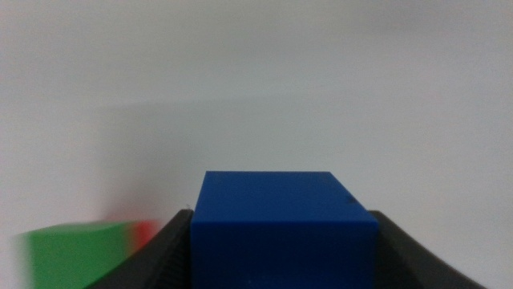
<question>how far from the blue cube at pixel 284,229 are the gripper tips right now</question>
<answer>Roughly 2.5 centimeters</answer>
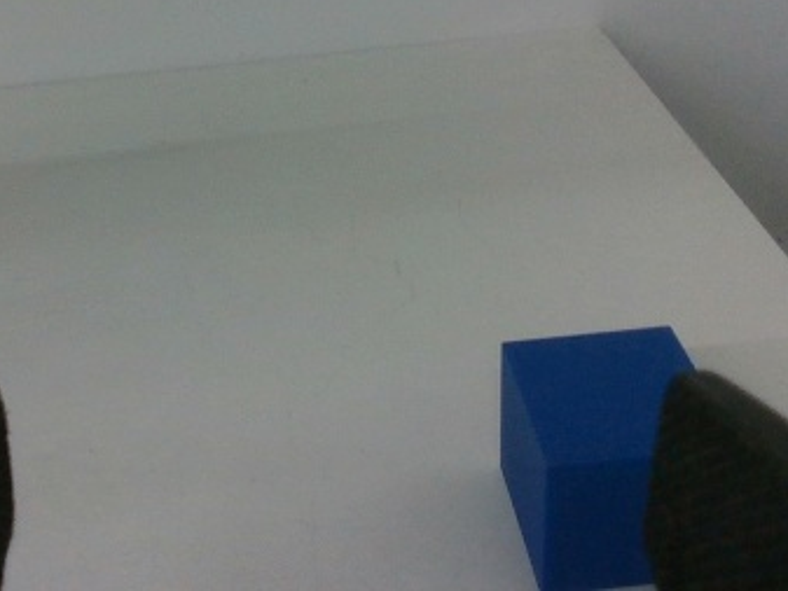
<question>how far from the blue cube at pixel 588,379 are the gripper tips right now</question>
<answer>Roughly 19.0 centimeters</answer>
